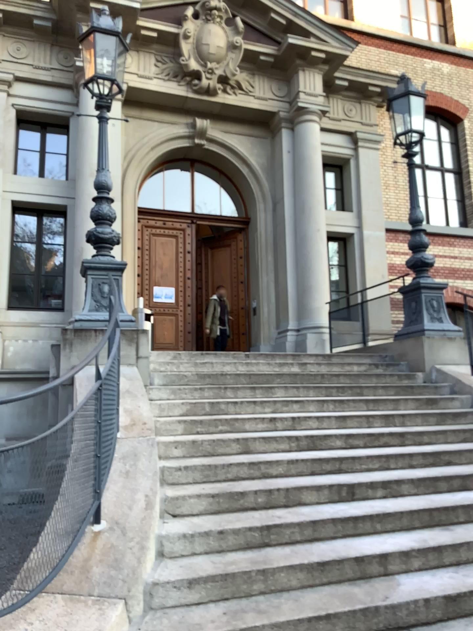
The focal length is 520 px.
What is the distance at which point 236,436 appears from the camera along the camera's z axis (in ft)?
14.0

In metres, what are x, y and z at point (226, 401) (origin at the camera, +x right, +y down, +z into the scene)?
(-0.08, 0.88, 4.95)

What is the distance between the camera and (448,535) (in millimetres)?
3225

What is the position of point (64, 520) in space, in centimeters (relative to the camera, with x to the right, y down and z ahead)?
(-81, 100, 246)

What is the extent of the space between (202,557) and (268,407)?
7.09ft

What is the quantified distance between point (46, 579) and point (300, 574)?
52.5 inches

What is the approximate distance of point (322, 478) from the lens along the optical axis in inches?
150

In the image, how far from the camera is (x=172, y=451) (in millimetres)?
3902

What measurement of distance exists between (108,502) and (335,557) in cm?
134

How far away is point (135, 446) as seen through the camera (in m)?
3.74

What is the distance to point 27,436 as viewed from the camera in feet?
7.56

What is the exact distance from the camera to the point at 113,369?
337 centimetres

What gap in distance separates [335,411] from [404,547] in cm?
190

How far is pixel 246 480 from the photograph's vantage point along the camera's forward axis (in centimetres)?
365

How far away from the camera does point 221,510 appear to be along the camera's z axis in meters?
3.33

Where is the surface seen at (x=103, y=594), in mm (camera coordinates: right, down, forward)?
(-599, 1294, 2363)
